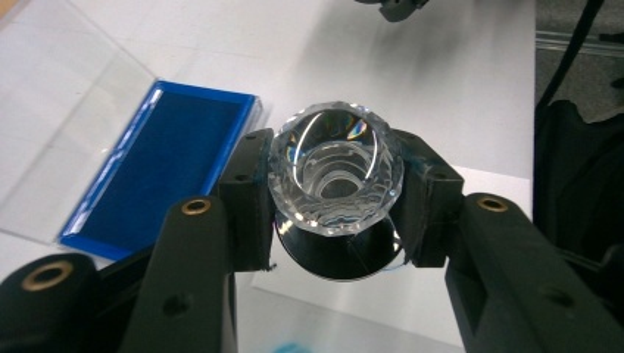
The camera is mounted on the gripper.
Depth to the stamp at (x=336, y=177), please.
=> 102 mm
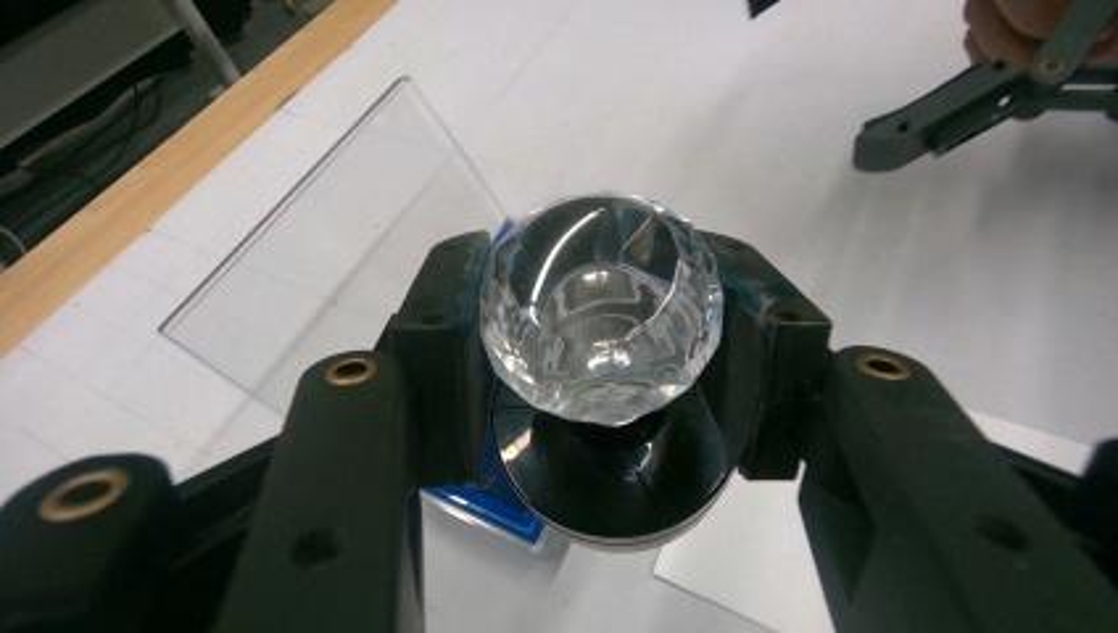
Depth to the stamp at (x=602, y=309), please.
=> 100 mm
